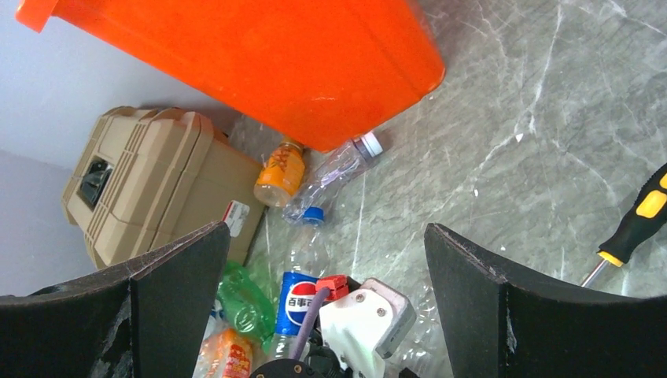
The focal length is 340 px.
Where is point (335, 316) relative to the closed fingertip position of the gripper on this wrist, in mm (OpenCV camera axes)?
(3, 71, 88)

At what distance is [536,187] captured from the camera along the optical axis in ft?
1.117

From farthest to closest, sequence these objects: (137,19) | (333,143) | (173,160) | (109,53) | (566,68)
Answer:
1. (109,53)
2. (333,143)
3. (173,160)
4. (566,68)
5. (137,19)

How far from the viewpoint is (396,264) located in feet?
1.346

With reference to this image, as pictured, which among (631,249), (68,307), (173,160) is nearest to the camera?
(68,307)

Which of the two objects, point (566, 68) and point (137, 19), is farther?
point (566, 68)

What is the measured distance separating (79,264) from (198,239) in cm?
90.6

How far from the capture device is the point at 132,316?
81 mm

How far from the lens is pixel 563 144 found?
339 millimetres

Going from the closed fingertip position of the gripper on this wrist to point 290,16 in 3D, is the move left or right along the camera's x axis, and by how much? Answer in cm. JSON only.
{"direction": "left", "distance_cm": 4.2}

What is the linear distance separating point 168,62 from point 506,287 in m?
0.389

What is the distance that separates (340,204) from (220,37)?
266mm

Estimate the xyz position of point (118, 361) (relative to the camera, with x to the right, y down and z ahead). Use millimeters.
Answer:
(-50, 39, 76)

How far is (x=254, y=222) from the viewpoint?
584 mm

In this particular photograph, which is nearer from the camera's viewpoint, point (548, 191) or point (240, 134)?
point (548, 191)

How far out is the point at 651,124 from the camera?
0.299 m

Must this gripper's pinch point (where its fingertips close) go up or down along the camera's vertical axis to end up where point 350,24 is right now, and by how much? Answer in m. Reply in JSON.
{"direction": "up", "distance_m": 0.188}

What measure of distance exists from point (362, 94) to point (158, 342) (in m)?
0.396

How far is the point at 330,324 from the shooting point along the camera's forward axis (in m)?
0.240

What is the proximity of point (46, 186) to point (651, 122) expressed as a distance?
1131 mm

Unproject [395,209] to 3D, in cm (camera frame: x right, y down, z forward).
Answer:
(7.1, 2.9, 43.7)

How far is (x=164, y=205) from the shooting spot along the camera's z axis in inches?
17.93

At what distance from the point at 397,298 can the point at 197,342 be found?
146mm

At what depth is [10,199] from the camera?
2.500ft

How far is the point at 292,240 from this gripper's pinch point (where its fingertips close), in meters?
0.400

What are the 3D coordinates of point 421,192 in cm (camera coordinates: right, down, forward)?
(10.1, 0.6, 42.2)
